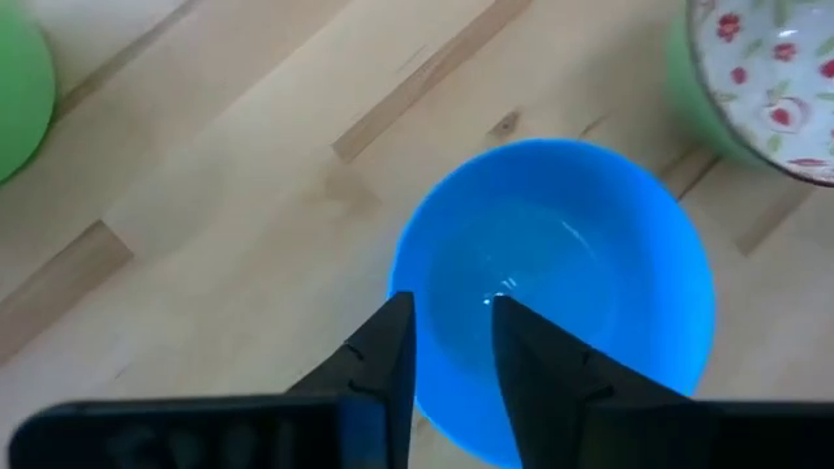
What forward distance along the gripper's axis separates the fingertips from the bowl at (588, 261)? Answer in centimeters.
8.2 cm.
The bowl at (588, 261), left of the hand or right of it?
Right.
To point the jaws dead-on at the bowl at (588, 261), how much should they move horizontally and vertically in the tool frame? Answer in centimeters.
Right by 6.7 cm, down by 2.0 cm.
